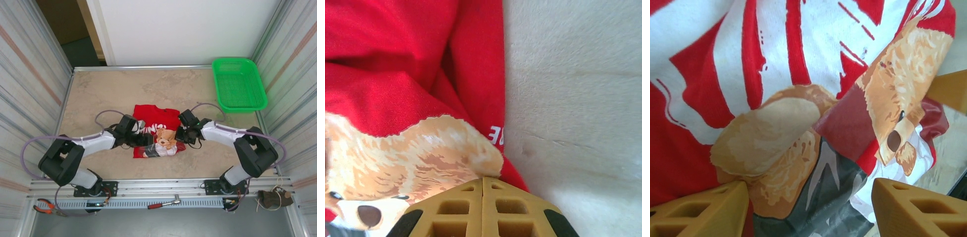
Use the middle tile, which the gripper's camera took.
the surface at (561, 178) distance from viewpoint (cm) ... 9.5
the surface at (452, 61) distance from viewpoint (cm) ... 8.8
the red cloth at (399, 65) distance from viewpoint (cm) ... 8.7
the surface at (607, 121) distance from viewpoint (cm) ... 8.0
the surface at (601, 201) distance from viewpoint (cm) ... 9.0
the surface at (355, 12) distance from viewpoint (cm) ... 8.4
